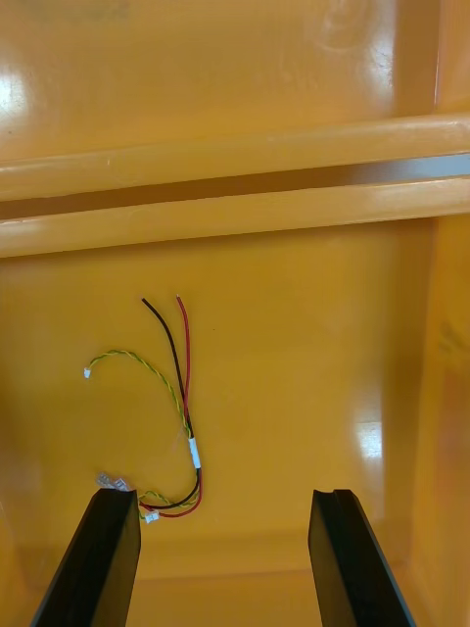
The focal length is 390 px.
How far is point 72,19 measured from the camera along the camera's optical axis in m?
0.19

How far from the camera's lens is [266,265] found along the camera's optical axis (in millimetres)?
227

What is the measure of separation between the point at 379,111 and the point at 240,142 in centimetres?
10.4

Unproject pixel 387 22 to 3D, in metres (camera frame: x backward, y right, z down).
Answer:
(-0.190, 0.080, -0.145)

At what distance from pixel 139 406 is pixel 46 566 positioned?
0.553ft

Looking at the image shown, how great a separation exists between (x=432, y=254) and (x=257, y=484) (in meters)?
0.19

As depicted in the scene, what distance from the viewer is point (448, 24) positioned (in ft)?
0.61

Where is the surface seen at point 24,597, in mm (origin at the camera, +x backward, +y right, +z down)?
(-299, -158, 222)

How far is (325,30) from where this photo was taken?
19.1 cm

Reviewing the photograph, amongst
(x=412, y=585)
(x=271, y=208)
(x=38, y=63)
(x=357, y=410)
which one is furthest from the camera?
(x=412, y=585)

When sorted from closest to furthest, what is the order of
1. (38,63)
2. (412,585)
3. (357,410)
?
(38,63), (357,410), (412,585)

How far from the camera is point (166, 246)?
22.3 centimetres

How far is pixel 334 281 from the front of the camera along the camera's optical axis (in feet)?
0.76

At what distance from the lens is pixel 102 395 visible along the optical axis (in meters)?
0.25

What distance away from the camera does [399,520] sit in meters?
0.29

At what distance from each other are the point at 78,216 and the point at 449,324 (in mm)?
204

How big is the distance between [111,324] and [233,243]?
9.0 cm

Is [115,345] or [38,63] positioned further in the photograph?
[115,345]

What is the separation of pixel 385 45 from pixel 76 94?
0.16 m

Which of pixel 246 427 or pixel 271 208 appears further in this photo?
pixel 246 427

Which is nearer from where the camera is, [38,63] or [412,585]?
[38,63]

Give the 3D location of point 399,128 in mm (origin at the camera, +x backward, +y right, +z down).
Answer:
(-144, 65, -69)

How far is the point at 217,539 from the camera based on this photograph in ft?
0.96
